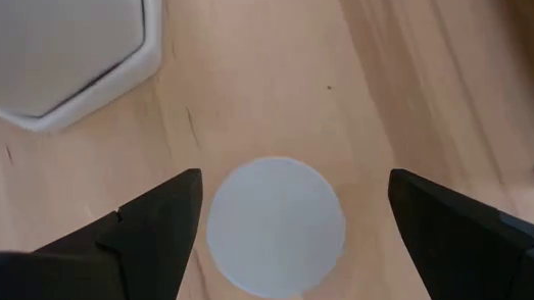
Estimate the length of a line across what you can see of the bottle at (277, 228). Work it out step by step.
Real size ≈ 4.5 cm
Opposite edges: (206, 228), (345, 228)
Apparent size = 345 − 206 = 139 px
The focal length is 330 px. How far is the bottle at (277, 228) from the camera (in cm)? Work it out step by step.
Distance from the camera = focal length × real size ÷ apparent size = 330 × 4.5 ÷ 139 = 10.7 cm
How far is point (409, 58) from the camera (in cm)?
18.1
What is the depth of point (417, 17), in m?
0.183
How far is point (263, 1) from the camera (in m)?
0.186
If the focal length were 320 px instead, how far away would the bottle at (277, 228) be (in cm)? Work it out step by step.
Distance from the camera = focal length × real size ÷ apparent size = 320 × 4.5 ÷ 139 = 10.4 cm
